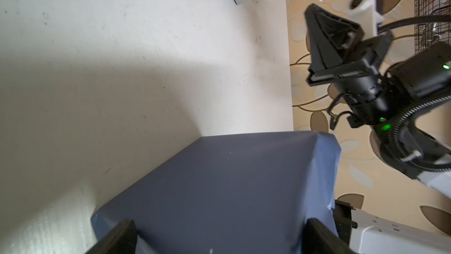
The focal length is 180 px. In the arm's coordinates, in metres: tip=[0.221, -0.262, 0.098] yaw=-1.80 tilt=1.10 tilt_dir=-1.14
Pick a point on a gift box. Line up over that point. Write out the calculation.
Gift box: pixel (228, 202)
Going straight down, the gripper lands at: (121, 202)
Error right in the picture ≈ 0.008 m
Error up in the picture ≈ 0.011 m
Picture right, in the arm's axes = (cos(yaw), sin(yaw)) = (cos(-1.80), sin(-1.80)) = (-0.227, -0.974)
Picture up, in the arm's axes = (-sin(yaw), cos(yaw)) = (0.974, -0.227)
Move = error right × picture right + error up × picture up = 0.008 × (-0.227, -0.974) + 0.011 × (0.974, -0.227) = (0.009, -0.010) m
Target = tip + move = (0.221, -0.262) + (0.009, -0.010) = (0.230, -0.272) m
Distance to move = √(0.009² + (-0.010)²) = 0.013 m
Lined up before the move (within 0.02 m)? 0.013 < 0.02, so yes
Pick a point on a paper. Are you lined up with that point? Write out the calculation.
Paper: pixel (314, 159)
Going straight down, the gripper lands at: (121, 202)
Error right in the picture ≈ 0.057 m
Error up in the picture ≈ 0.032 m
Picture right, in the arm's axes = (cos(yaw), sin(yaw)) = (cos(-1.80), sin(-1.80)) = (-0.227, -0.974)
Picture up, in the arm's axes = (-sin(yaw), cos(yaw)) = (0.974, -0.227)
Move = error right × picture right + error up × picture up = 0.057 × (-0.227, -0.974) + 0.032 × (0.974, -0.227) = (0.018, -0.063) m
Target = tip + move = (0.221, -0.262) + (0.018, -0.063) = (0.239, -0.325) m
Distance to move = √(0.018² + (-0.063)²) = 0.066 m
Lined up (within 0.02 m)? 0.066 ≥ 0.02, so no
